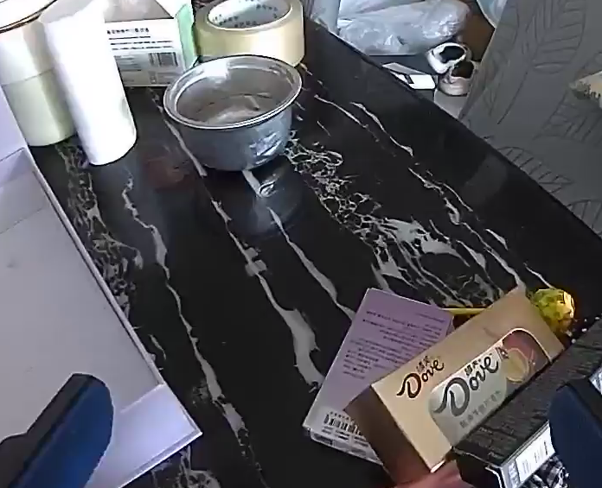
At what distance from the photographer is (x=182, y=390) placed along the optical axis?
273mm

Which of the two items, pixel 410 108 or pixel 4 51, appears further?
pixel 410 108

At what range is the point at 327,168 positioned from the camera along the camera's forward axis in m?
0.38

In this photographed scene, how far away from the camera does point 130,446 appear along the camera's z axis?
222mm

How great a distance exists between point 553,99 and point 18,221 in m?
0.50

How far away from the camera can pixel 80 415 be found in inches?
3.66

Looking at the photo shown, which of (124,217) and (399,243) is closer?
(399,243)

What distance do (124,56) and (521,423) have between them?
1.425ft

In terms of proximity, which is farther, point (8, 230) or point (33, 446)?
point (8, 230)

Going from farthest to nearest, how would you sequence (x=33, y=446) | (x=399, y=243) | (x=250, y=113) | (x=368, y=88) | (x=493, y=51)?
1. (x=493, y=51)
2. (x=368, y=88)
3. (x=250, y=113)
4. (x=399, y=243)
5. (x=33, y=446)

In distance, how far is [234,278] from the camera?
1.053ft

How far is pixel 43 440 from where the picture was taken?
0.08 meters

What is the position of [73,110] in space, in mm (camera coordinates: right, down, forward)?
(-173, -100, 367)

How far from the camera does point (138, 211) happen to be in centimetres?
36.4

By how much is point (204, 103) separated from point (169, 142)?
0.05 meters

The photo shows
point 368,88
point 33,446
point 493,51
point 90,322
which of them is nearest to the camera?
point 33,446

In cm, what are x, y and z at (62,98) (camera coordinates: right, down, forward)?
(-19.5, -11.6, 39.0)

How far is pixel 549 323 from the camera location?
26.2cm

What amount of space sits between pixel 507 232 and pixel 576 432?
26.0 centimetres

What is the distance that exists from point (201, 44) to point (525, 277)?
1.130ft

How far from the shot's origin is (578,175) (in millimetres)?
469

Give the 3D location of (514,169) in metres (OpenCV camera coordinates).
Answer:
(0.159, -0.055, 0.372)

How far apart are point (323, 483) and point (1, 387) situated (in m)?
0.19
